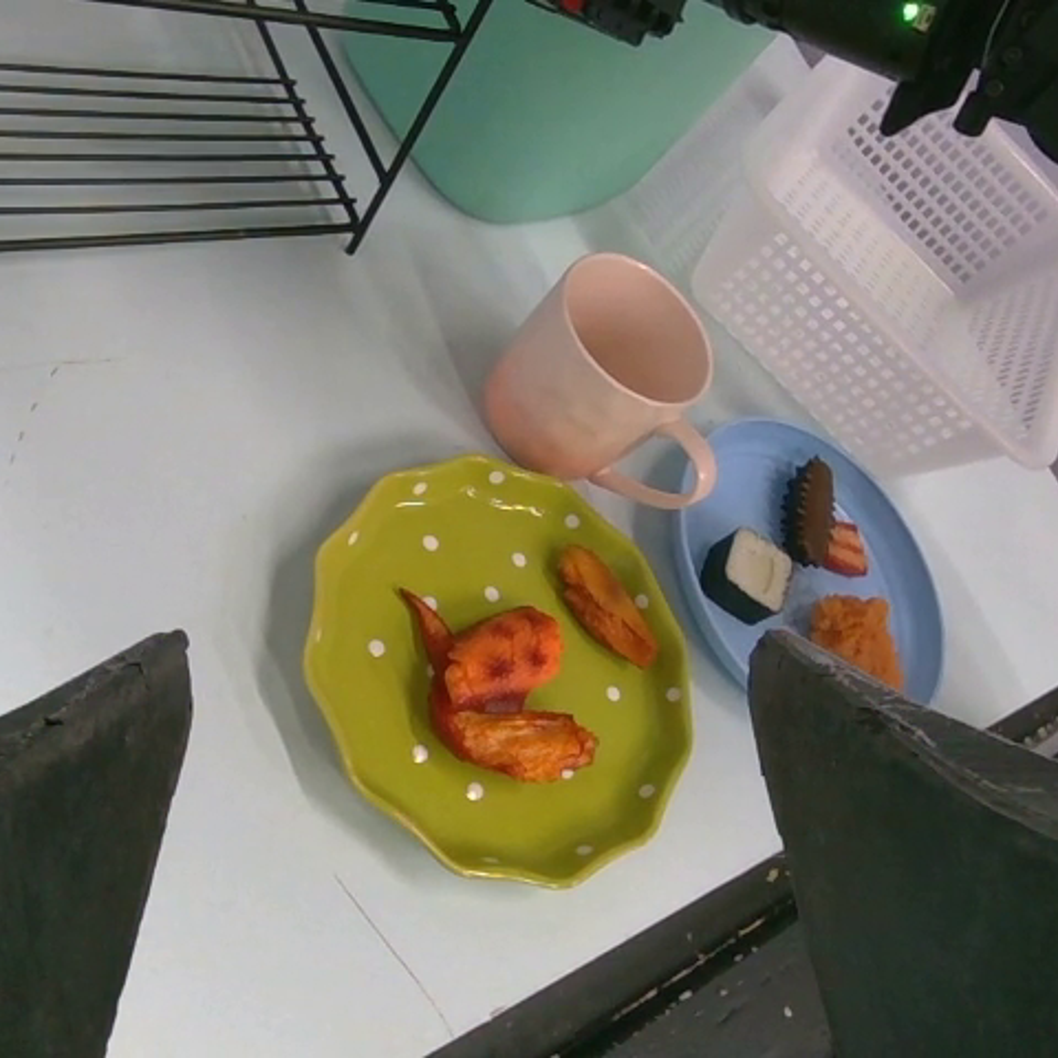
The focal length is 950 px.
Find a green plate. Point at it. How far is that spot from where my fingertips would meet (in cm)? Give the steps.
Where the fingertips would meet: pixel (467, 652), depth ≈ 14.9 cm
Green plate: pixel (455, 534), depth ≈ 44.7 cm
Forward = object depth − fingertip depth = 44.7 − 14.9 = 29.8 cm
Right of the fingertips ≈ -0.9 cm
Down from the fingertips ≈ -1.7 cm
Straight-line distance = √(forward² + right² + down²) = √(29.8² + (-0.9)² + (-1.7)²) = 29.9 cm
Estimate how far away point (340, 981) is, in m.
0.351
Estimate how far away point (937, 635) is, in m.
0.563
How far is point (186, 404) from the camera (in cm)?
42.0
